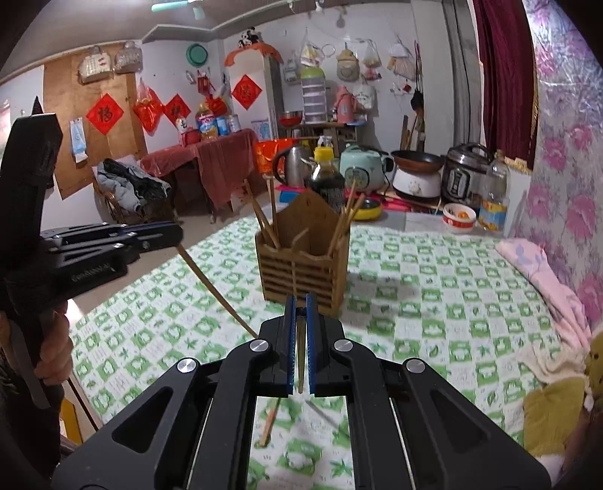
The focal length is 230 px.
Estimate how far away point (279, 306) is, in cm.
41.8
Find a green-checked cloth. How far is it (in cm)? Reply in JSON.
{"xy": [447, 302], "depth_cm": 37.6}
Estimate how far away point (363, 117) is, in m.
2.085
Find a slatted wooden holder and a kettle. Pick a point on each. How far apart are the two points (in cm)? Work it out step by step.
Slatted wooden holder: pixel (298, 269), depth ≈ 37.1 cm
Kettle: pixel (298, 167), depth ≈ 116.6 cm
Gap across the image ≈ 42.8 cm
Depth gap = 116.6 − 37.1 = 79.5 cm
Total distance = √(gap across the image² + depth gap²) = √(42.8² + 79.5²) = 90.3 cm
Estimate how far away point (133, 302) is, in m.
0.409
